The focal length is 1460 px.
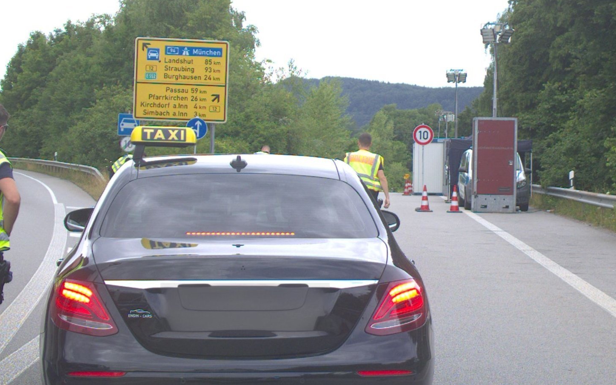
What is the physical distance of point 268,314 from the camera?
6.09 m

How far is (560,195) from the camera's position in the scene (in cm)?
4685

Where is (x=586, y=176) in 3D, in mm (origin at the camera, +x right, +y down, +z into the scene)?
(7904, -439, 41222)

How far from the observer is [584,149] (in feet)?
153

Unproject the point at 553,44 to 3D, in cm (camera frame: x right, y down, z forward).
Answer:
(1009, -603, 5967)

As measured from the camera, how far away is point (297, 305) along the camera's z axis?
20.1 feet

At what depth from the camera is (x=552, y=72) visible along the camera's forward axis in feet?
198

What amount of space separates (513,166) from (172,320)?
35732mm

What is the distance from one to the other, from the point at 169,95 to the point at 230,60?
8.20 ft

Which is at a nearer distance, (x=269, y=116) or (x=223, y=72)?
(x=223, y=72)

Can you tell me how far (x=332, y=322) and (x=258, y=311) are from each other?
33cm

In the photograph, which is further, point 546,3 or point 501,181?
point 546,3

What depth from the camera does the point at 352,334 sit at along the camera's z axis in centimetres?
610

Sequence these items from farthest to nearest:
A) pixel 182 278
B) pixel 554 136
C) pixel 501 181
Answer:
pixel 554 136
pixel 501 181
pixel 182 278

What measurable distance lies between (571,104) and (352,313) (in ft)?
171

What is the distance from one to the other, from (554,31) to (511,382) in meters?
51.2

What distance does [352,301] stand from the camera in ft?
20.1

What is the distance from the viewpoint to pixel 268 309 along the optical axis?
20.0 feet

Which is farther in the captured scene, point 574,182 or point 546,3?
point 546,3

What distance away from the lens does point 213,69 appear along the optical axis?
5193cm

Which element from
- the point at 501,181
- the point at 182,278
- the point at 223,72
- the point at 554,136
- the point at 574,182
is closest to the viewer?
the point at 182,278

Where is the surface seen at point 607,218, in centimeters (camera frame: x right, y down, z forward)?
(714, 60, 3462)

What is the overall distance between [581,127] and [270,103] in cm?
1372
